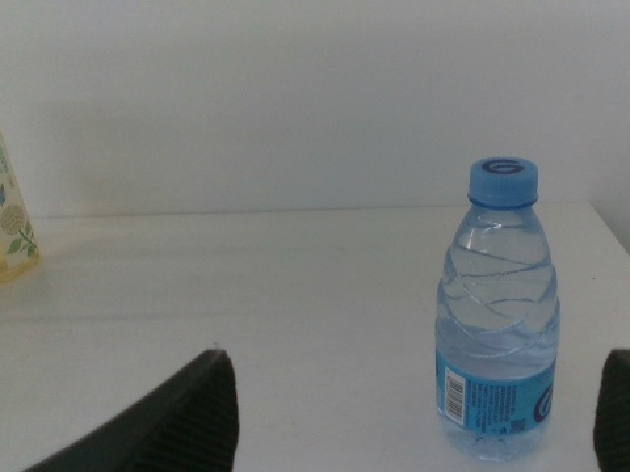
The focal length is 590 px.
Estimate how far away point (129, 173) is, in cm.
63.9
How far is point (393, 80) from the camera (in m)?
0.582
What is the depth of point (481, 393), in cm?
29.4
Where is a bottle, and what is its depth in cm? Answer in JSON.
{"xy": [498, 316], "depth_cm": 27.9}
